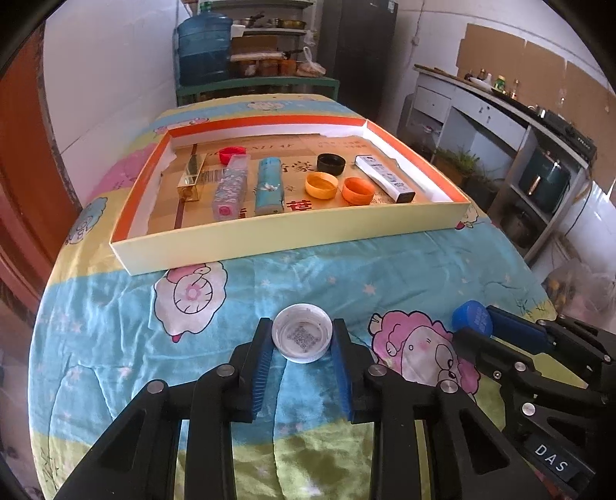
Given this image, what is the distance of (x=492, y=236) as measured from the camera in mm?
212

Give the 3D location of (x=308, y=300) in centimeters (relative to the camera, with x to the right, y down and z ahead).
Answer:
(0.3, 2.2, 14.1)

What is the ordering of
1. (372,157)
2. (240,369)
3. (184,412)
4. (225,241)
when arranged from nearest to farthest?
1. (184,412)
2. (240,369)
3. (225,241)
4. (372,157)

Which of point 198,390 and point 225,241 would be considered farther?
point 225,241

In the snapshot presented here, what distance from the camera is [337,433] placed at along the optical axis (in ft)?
0.307

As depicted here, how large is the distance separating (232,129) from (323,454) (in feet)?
1.166

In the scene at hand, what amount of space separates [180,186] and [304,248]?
122 millimetres

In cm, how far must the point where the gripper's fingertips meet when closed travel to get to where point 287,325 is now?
1.3

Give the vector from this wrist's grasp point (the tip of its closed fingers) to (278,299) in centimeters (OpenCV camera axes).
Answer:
(-1.5, -1.4, 0.9)

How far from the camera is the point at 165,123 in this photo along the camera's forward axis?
38.8 centimetres

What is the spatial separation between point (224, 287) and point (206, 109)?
0.521 meters

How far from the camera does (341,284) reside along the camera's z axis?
0.150 metres

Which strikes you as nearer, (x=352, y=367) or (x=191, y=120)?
(x=352, y=367)

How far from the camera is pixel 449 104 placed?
95.7cm

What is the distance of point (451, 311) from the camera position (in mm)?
143

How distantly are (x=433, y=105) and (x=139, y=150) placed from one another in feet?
5.102

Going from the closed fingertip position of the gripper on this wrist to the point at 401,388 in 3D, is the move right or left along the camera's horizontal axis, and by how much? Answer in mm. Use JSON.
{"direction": "right", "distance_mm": 33}

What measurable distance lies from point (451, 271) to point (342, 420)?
0.471 feet

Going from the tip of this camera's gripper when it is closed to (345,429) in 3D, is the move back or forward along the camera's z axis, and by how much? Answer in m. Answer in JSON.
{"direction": "back", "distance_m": 0.036}

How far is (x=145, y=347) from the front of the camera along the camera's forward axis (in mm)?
109

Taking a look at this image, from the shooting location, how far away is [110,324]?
0.112 meters

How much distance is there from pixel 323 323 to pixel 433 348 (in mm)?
74

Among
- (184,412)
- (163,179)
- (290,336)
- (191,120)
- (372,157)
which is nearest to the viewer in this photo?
(184,412)

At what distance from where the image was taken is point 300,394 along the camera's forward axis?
0.348ft

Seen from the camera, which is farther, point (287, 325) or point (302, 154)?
point (302, 154)

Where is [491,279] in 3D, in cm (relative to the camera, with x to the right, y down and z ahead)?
(17.3, 1.4, 16.8)

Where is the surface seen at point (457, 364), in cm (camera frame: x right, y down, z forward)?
(9.8, 6.4, 11.8)
